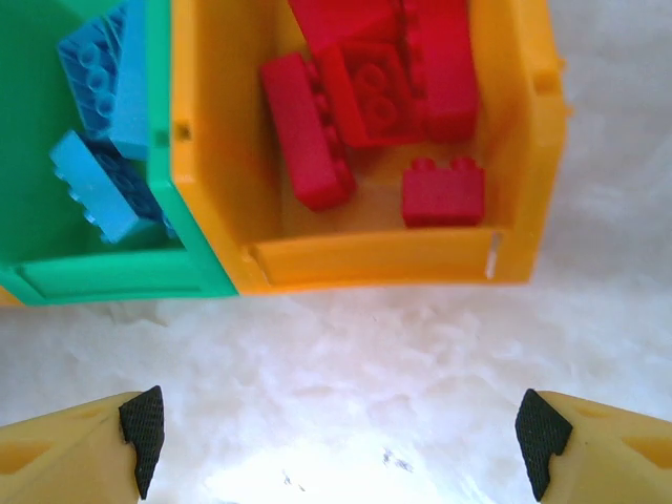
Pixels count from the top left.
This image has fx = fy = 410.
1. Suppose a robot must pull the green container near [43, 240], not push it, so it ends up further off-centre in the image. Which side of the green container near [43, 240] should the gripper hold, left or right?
Left.
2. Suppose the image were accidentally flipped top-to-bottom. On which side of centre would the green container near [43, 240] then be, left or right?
Left.
